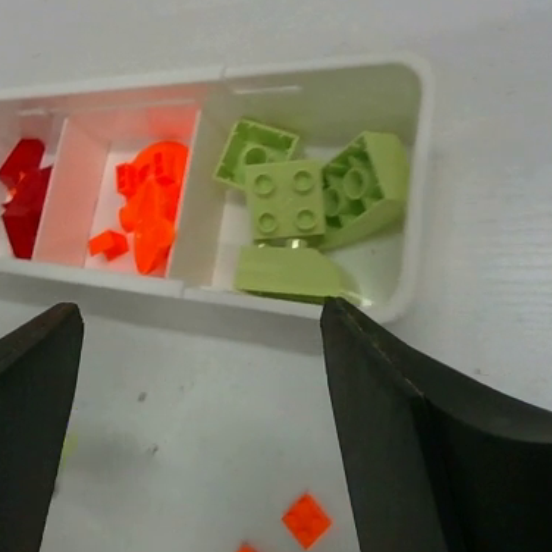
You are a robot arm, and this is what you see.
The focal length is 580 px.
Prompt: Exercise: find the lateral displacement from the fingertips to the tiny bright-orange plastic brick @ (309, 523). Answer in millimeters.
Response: 42 millimeters right

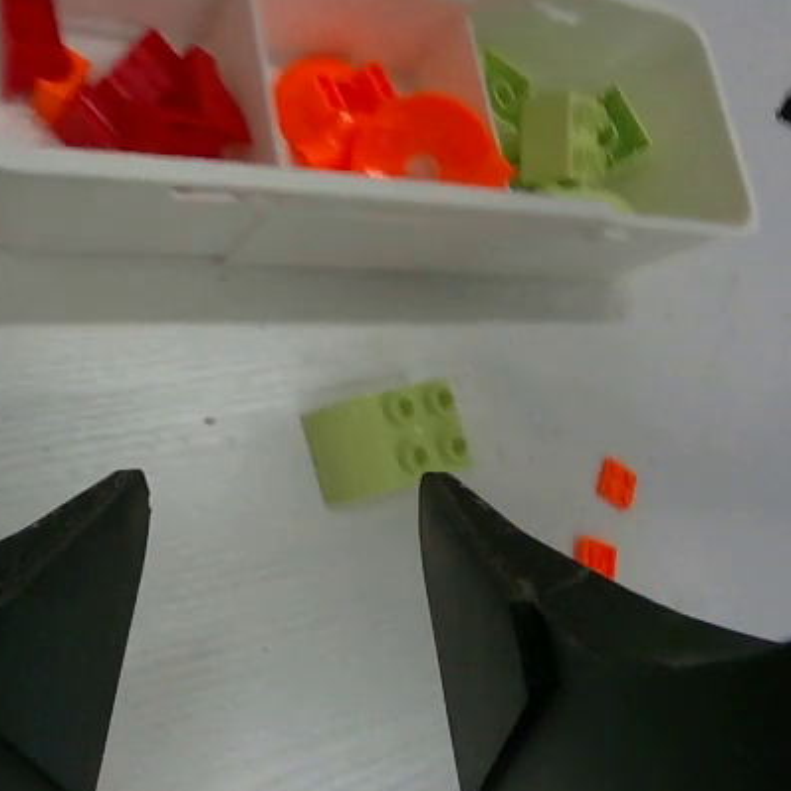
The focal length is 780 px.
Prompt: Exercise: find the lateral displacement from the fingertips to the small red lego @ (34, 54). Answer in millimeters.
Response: 77 millimeters left

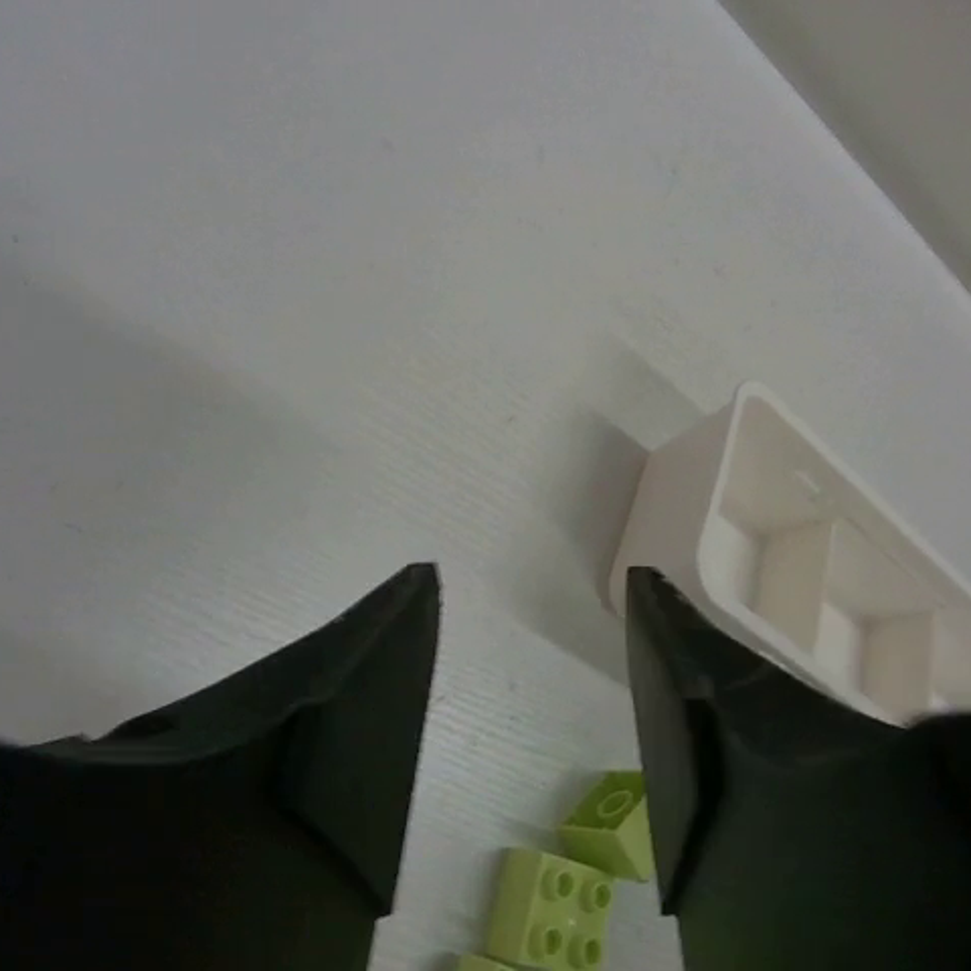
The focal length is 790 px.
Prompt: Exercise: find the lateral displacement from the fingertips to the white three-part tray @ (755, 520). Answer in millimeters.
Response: 91 millimeters right

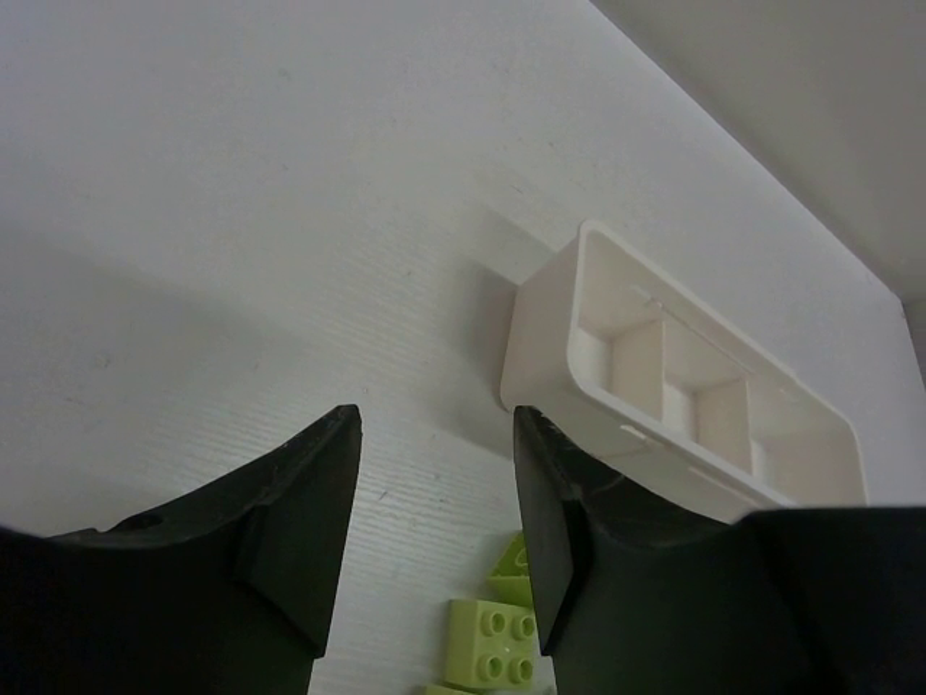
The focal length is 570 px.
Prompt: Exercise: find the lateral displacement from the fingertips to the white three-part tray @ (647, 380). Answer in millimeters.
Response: 108 millimeters right

